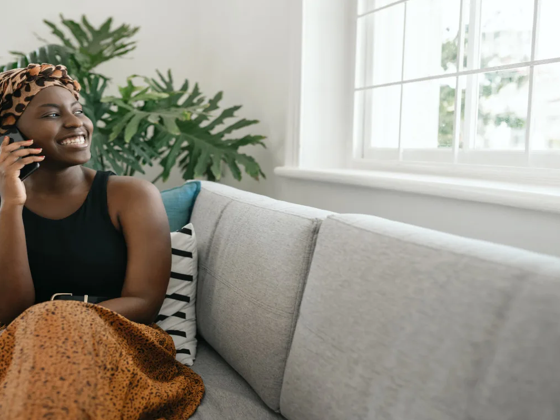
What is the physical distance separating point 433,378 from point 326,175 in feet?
4.27

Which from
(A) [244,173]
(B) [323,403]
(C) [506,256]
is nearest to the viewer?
(C) [506,256]

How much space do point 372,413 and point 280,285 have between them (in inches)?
15.8

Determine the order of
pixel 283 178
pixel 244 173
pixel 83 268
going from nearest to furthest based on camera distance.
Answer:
1. pixel 83 268
2. pixel 283 178
3. pixel 244 173

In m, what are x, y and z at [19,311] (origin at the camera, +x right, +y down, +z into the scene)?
(-0.65, 0.25, 1.33)

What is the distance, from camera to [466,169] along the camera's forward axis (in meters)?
1.74

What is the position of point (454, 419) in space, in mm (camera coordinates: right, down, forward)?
(241, 291, 776)

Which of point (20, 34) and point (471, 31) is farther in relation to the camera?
point (20, 34)

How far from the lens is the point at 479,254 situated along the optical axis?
84 centimetres

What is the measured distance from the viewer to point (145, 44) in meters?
3.28

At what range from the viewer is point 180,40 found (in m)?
3.36

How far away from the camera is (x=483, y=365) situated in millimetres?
758

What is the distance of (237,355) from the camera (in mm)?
1370

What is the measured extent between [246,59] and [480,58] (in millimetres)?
1392

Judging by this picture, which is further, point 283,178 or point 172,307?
point 283,178

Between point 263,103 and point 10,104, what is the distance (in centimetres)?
148

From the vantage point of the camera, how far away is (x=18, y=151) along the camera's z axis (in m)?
1.33

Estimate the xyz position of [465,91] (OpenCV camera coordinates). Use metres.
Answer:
(0.59, -0.38, 1.78)

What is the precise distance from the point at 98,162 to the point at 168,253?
1024mm

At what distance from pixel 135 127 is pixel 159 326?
0.94 meters

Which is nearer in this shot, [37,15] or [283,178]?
[283,178]

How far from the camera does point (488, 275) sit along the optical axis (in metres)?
0.80

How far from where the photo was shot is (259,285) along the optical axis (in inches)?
51.6
